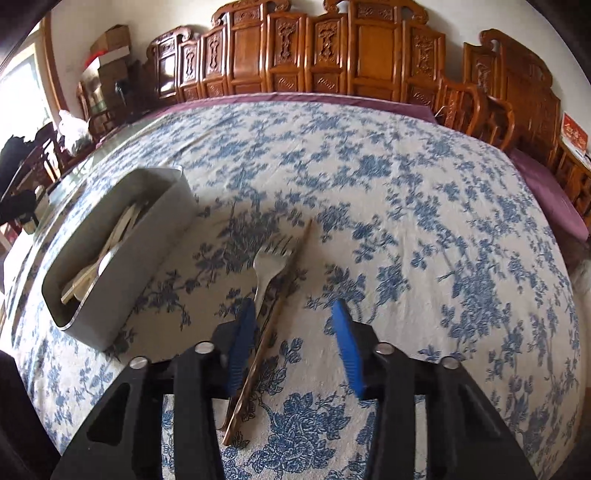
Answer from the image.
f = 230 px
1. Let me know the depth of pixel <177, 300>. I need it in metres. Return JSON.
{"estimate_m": 0.178}
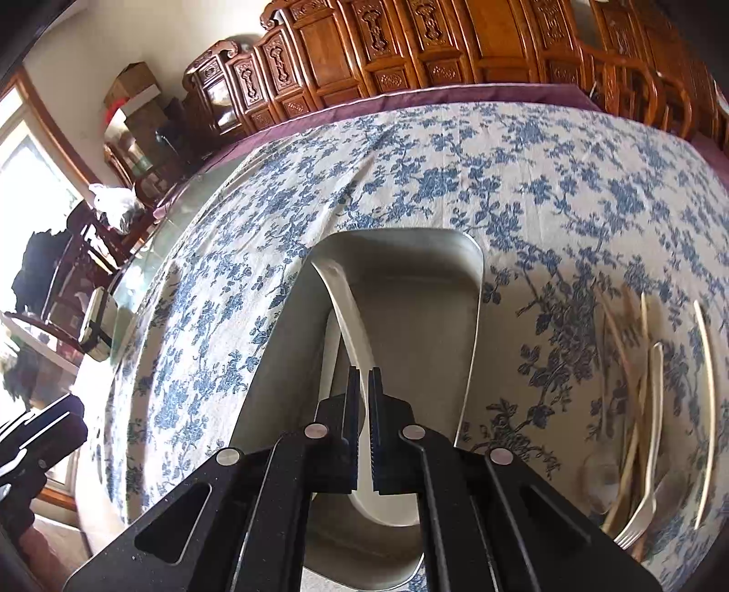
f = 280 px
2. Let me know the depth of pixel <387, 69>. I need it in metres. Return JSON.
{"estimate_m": 0.820}
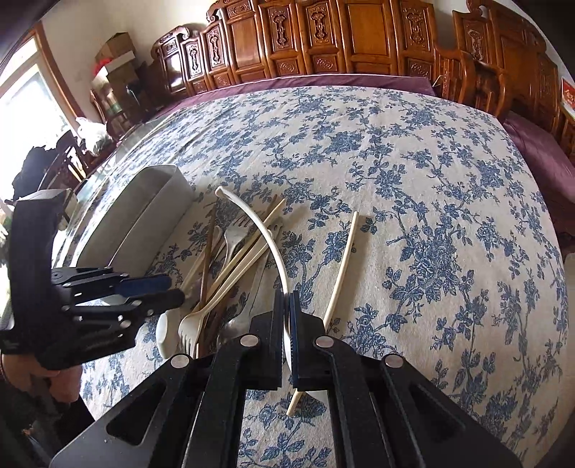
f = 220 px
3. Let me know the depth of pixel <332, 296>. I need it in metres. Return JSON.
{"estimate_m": 0.175}
